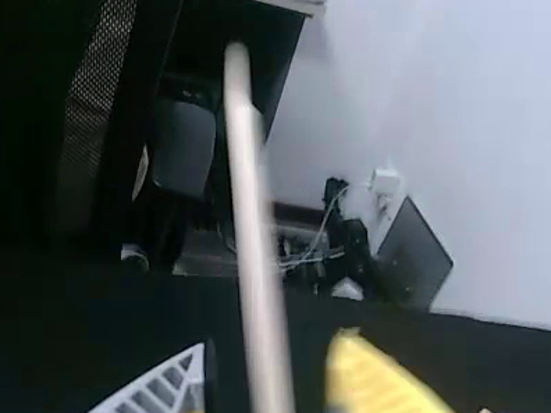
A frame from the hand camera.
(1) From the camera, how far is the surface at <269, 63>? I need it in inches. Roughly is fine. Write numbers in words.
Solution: fifty-three inches
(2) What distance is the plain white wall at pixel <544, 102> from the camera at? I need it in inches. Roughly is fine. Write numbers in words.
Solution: thirty-eight inches
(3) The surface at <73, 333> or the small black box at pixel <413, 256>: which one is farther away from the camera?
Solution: the small black box at pixel <413, 256>
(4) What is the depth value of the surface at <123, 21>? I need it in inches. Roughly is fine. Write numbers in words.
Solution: eighteen inches
